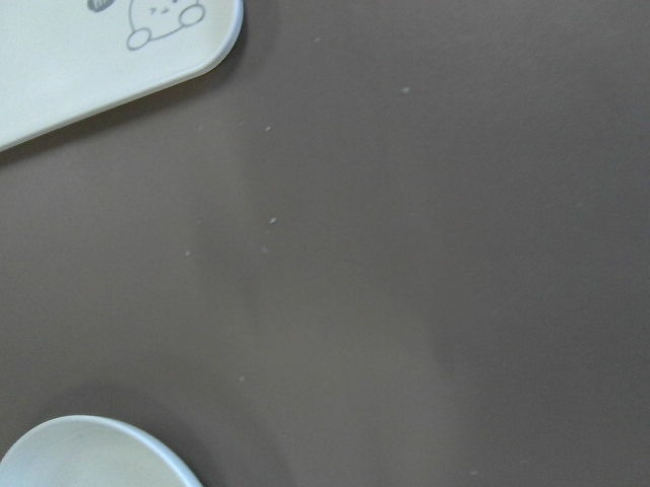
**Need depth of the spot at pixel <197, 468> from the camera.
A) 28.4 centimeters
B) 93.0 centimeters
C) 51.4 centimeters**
A) 28.4 centimeters

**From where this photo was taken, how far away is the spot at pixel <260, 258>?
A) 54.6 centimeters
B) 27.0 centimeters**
B) 27.0 centimeters

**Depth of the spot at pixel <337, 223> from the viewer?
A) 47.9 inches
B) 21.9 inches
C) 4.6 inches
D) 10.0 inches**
D) 10.0 inches

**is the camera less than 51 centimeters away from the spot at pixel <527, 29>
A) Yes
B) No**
A) Yes

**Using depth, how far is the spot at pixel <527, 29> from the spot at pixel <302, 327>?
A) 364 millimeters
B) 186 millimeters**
B) 186 millimeters

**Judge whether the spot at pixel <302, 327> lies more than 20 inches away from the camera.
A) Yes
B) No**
B) No

